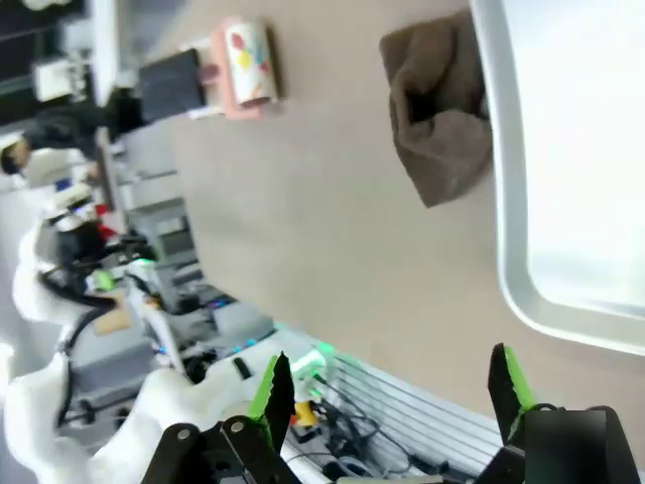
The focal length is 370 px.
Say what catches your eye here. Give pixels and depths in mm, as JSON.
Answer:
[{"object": "cloth", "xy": [437, 120], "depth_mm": 252}]

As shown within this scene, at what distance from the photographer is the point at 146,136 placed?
3594 mm

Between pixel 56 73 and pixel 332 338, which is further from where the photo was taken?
pixel 56 73

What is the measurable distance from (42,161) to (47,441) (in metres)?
5.132

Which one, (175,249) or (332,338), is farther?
(175,249)

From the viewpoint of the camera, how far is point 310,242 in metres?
0.484

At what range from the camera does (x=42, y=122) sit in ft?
5.116

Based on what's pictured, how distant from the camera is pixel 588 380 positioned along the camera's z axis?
232mm

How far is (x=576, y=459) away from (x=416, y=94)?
10.55 inches

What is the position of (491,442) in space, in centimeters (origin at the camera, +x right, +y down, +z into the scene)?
(29.0, 31.4, 50.8)

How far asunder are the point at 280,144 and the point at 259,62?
11.5 cm

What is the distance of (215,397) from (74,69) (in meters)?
4.707

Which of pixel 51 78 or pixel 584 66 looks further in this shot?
pixel 51 78

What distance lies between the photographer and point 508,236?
0.247 meters

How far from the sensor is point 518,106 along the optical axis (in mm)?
226

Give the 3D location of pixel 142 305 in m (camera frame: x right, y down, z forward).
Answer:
(-1.233, 0.368, 2.396)

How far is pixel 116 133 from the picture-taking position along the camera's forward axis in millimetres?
1733

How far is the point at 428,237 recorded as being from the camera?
0.333 metres
